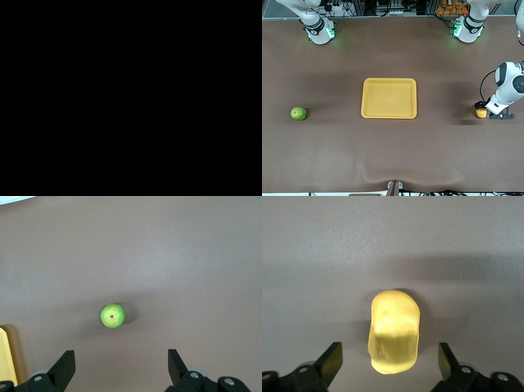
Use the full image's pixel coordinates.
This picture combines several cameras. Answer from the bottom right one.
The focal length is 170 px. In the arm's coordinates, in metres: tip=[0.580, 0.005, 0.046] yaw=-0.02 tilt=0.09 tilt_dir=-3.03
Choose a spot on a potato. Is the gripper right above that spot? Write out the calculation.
Potato: pixel (394, 331)
Going straight down, the gripper lands at: (390, 353)
Gap right in the image ≈ 0.005 m
Gap up in the image ≈ 0.023 m
Image right, in the arm's axes = (cos(yaw), sin(yaw)) = (cos(-0.02), sin(-0.02)) = (1.000, -0.020)
Image up, in the arm's axes = (-sin(yaw), cos(yaw)) = (0.020, 1.000)
Move = gap right · image right + gap up · image up = 0.005 · (1.000, -0.020) + 0.023 · (0.020, 1.000) = (0.005, 0.023) m
Target = tip + move = (0.580, 0.005) + (0.005, 0.023) = (0.585, 0.028) m
Distance to move = √(0.005² + 0.023²) = 0.024 m
Lined up (within 0.02 m)? 0.024 ≥ 0.02, so no
